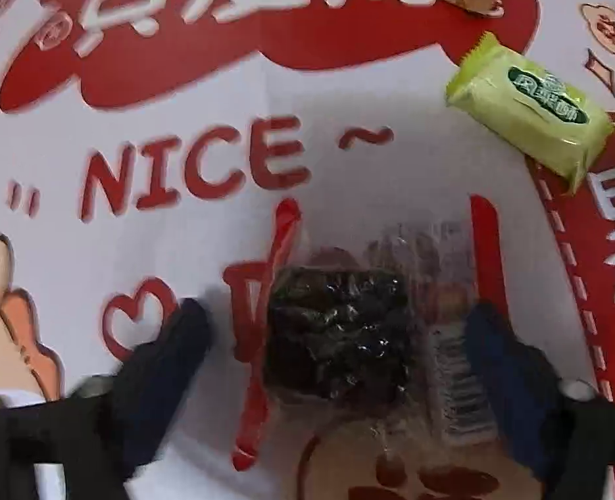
From the camera, how far is pixel (x=176, y=268)?
Answer:
0.133 meters
Is it pixel (x=143, y=422) or pixel (x=613, y=218) that's farther from the camera?
Answer:
Pixel (x=613, y=218)
If I'm looking through this camera, how far away is pixel (x=147, y=192)?
Answer:
0.143 meters
If I'm looking through this camera, how far away is pixel (x=481, y=316)?
Answer:
0.100 meters
how far between pixel (x=147, y=192) and pixel (x=54, y=387)
Answer:
0.082 meters
